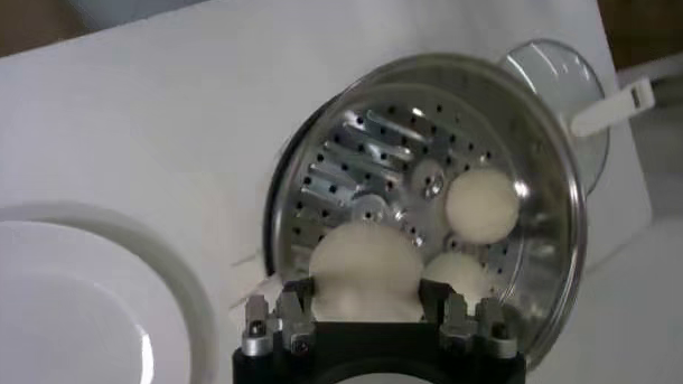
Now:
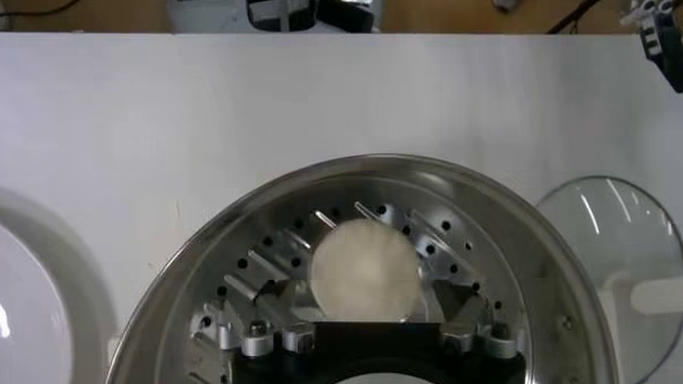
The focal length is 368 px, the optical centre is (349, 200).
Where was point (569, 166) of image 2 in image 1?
[503, 41]
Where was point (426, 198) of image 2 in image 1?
[415, 91]
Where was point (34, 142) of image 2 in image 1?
[63, 156]
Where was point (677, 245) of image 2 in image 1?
[594, 81]
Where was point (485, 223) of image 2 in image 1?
[465, 97]
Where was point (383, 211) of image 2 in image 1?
[392, 110]
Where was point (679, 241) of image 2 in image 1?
[594, 77]
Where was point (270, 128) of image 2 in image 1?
[259, 81]
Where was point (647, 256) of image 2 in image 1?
[575, 97]
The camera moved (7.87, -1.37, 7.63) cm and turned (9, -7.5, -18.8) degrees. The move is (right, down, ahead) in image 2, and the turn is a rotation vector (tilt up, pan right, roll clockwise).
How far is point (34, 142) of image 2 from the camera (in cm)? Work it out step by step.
Match in image 1: (63, 156)
Lens distortion: small
With the camera's turn undone = (63, 156) rotated by (-9, 7.5, 18.8) degrees = (155, 141)
Shift in x = 155 - 34 = 121 px
Pixels from centre = 155 - 349 = -194 px
Depth = (focal length * move right - pixels from centre * move ahead) / shift = (368 * 7.87 - (-194) * 7.63) / 121 = (2896.16 - (-1480.22)) / 121 = 4376.38 / 121 = 36.2 cm
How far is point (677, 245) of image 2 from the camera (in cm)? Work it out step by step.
Match in image 1: (594, 81)
Lens distortion: small
With the camera's turn undone = (594, 81) rotated by (-9, 7.5, 18.8) degrees = (682, 231)
Shift in y = 231 - 245 = -14 px
Pixels from centre = 231 - 200 = 31 px
Depth = (focal length * move down - pixels from centre * move ahead) / shift = (368 * (-1.37) - 31 * 7.63) / (-14) = (-504.16 - 236.53) / (-14) = -740.69 / (-14) = 52.9 cm
